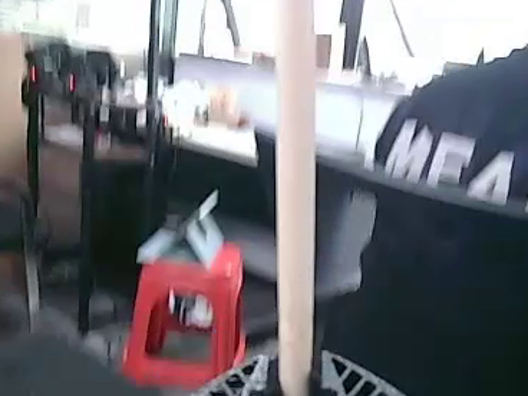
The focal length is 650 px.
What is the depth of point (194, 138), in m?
1.56
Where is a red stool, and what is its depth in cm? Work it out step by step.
Location: (165, 277)
Endpoints: (184, 263), (184, 388)
Size in pixels = 388 - 263 = 125 px
Actual size ≈ 25.2 cm
Distance = focal length × actual size / size in pixels = 650 × 25.2 / 125 = 131.0 cm
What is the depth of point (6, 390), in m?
0.51
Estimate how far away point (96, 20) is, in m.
1.85
